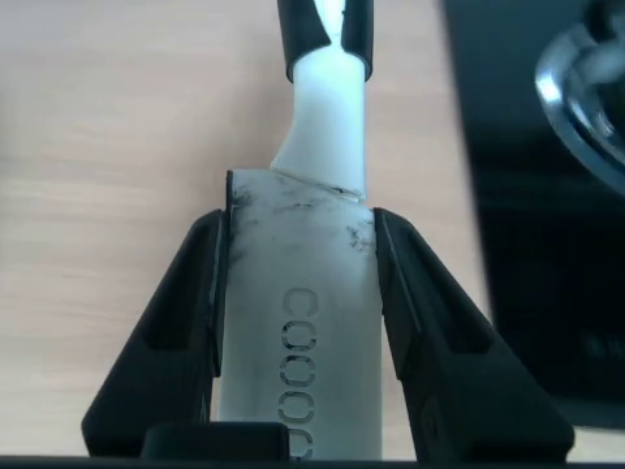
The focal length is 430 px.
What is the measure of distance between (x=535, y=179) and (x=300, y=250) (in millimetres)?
267

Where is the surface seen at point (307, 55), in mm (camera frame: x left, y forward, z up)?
(2, 152, 64)

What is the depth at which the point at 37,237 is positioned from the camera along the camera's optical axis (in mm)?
285

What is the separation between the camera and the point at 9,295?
0.261 metres

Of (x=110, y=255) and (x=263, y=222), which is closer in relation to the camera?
(x=263, y=222)

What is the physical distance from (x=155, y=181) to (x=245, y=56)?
0.156 metres

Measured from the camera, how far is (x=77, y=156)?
12.75 inches

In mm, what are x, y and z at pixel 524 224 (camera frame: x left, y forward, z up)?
(-144, 306, 7)

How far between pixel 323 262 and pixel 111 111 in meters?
0.310

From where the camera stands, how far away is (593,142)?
0.339 metres

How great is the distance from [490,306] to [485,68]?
226 mm

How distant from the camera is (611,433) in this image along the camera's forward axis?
0.246 m

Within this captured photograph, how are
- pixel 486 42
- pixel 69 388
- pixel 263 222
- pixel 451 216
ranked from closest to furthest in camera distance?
1. pixel 263 222
2. pixel 69 388
3. pixel 451 216
4. pixel 486 42

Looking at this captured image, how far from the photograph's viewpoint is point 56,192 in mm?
306

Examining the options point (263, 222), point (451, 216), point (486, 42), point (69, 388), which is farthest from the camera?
point (486, 42)

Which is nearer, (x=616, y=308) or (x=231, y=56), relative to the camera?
(x=616, y=308)

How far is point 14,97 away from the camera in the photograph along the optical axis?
0.350 metres

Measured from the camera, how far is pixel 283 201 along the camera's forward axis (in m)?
0.127

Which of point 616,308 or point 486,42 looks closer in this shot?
point 616,308

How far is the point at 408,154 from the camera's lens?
0.334 meters

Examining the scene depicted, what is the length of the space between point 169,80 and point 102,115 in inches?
2.66

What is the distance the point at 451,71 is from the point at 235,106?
19.2 centimetres

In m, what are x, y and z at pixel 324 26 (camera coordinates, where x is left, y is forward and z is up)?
(-0.004, 0.154, 0.075)
